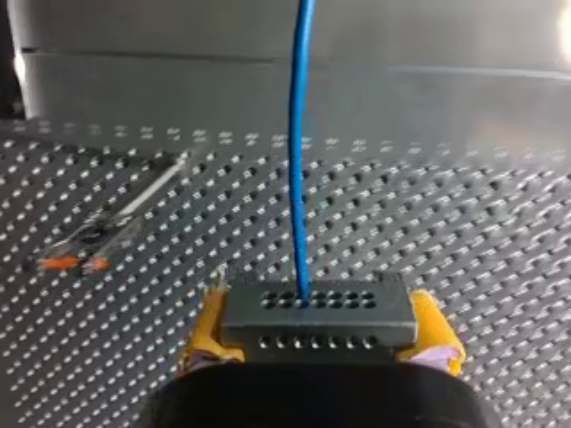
depth from camera for the point at (140, 275)
In cm, please. Return JSON.
Answer: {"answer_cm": 46.0}
Compare the depth of the point at (186, 205) and the point at (466, 116). Which is farther? Return JSON.
Answer: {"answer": "point at (186, 205)"}
From the camera, how far is the point at (284, 111) in cm? Return JSON.
Answer: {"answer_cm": 38.9}
Nearer to camera: the point at (4, 395), or the point at (115, 57)? Return JSON.
Answer: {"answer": "point at (115, 57)"}
Depth to the point at (270, 54), please. In cm, please. Return JSON.
Answer: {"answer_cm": 37.6}
Can you measure the point at (186, 205) to the point at (270, 54) in cm? Return JSON.
Answer: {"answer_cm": 13.6}
The point at (115, 57) from the point at (140, 275), distance in cm? Return JSON.
Answer: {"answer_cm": 17.6}
In the actual world, the point at (466, 116) is how far from the point at (4, 395) in cm? Return JSON.
Answer: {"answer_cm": 49.5}
